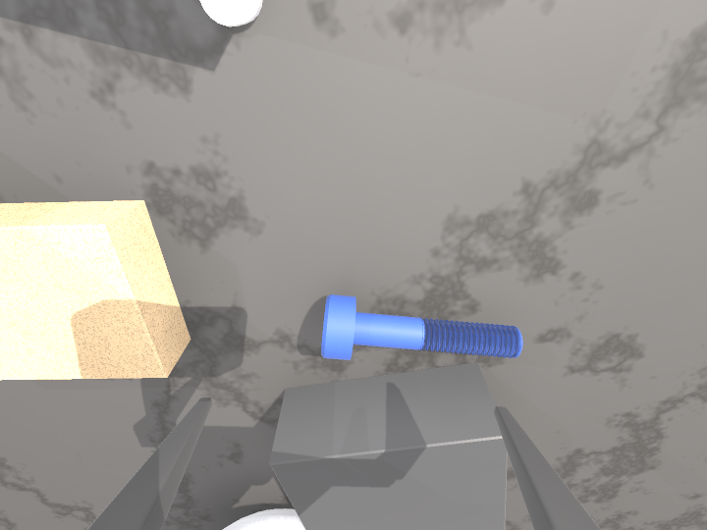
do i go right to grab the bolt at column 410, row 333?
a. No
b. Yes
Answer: b
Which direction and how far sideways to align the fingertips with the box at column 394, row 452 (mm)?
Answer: Right 19 mm.
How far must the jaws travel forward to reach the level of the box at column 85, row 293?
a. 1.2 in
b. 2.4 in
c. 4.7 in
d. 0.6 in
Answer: a
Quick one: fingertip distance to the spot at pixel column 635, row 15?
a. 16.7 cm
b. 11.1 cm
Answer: a
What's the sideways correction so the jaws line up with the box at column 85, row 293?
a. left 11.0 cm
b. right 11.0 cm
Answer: a
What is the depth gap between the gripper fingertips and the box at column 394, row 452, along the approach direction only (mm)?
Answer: 15 mm.
